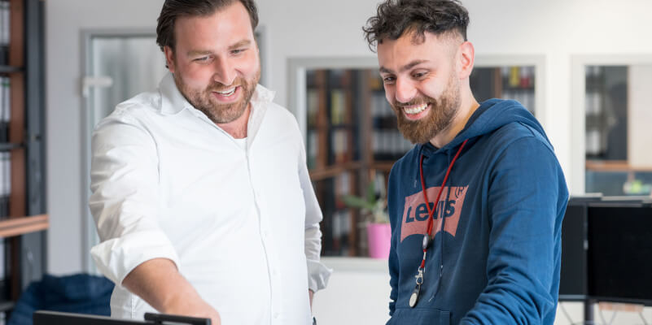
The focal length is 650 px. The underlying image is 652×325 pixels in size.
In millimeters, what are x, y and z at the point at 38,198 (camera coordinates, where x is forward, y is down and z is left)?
(3932, 221, 1750)

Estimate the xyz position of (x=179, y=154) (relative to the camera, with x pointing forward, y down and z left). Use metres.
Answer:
(1.41, -0.02, 0.32)

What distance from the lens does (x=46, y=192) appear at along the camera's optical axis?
161 inches

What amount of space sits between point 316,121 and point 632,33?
2402mm

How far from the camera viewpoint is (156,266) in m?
1.00

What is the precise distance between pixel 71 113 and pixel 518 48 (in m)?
2.75

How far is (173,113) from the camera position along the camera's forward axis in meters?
1.43

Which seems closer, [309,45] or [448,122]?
[448,122]

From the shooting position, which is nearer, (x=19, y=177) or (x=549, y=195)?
(x=549, y=195)

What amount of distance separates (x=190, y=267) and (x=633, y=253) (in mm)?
1790

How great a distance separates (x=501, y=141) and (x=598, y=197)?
173 centimetres

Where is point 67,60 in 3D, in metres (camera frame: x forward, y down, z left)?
(4.07, -0.64, 1.63)

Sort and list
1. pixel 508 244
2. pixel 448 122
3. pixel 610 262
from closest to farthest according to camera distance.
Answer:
pixel 508 244 < pixel 448 122 < pixel 610 262

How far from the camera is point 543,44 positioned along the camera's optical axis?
145 inches

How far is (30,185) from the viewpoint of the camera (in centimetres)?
389

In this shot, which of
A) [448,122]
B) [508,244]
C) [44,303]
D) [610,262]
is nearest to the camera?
[508,244]

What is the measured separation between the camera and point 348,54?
12.5 feet

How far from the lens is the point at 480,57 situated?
3707 millimetres

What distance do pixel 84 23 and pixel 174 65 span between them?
2.92 m

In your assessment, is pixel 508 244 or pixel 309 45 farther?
pixel 309 45

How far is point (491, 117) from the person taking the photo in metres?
1.15

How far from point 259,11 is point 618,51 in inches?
81.3

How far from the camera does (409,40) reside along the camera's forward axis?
118 centimetres
